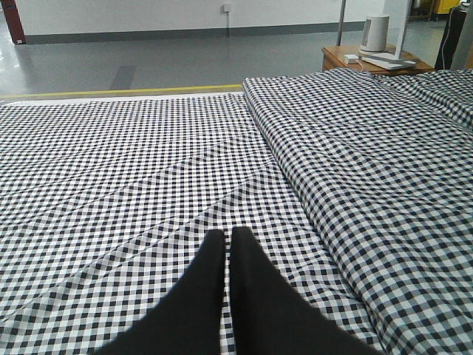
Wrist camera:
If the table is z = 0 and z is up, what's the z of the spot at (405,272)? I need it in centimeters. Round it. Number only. 8
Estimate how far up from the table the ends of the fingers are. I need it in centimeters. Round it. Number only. 42
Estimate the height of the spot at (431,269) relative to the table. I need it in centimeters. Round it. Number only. 7
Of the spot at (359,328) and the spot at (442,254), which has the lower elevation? spot at (359,328)
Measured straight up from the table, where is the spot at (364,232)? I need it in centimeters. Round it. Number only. 8
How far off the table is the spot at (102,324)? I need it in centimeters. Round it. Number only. 0
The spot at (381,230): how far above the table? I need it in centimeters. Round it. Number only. 8
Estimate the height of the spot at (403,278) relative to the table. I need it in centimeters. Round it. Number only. 8
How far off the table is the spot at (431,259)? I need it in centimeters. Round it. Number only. 8
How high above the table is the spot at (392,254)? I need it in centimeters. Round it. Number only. 8
